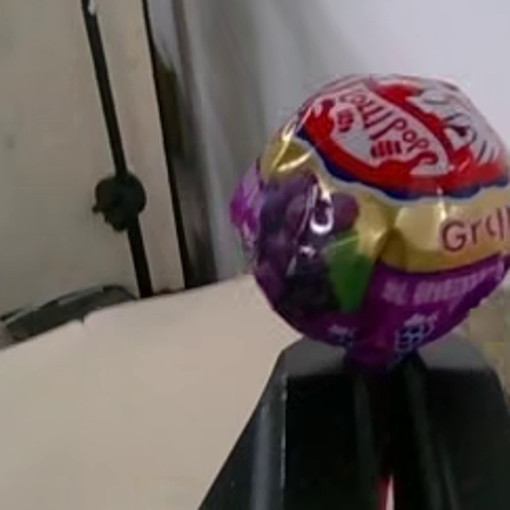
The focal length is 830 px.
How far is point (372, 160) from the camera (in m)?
0.073
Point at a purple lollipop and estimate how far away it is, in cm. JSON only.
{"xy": [387, 221], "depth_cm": 7.0}
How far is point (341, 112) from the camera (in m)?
0.078
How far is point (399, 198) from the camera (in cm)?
7.1
